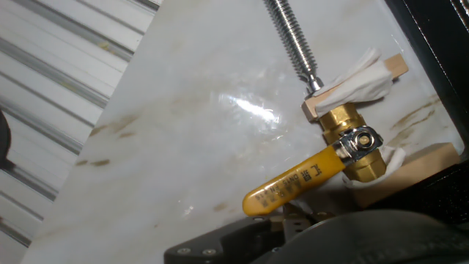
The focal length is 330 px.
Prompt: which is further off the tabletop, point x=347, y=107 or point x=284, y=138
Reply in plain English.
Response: The one that's higher is point x=347, y=107.

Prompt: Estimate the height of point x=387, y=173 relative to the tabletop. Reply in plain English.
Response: Measured up from the tabletop, point x=387, y=173 is at 27 millimeters.

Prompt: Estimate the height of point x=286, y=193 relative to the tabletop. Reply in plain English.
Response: Point x=286, y=193 is 66 millimeters above the tabletop.

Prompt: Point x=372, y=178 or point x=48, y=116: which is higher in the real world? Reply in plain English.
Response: Of point x=372, y=178 and point x=48, y=116, point x=372, y=178 is higher.

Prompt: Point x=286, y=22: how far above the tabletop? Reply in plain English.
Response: Point x=286, y=22 is 18 millimeters above the tabletop.

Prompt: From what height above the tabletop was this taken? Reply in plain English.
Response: The lens's height over the tabletop is 270 millimeters.

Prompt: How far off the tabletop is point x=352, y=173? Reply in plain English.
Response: Point x=352, y=173 is 20 millimeters above the tabletop.

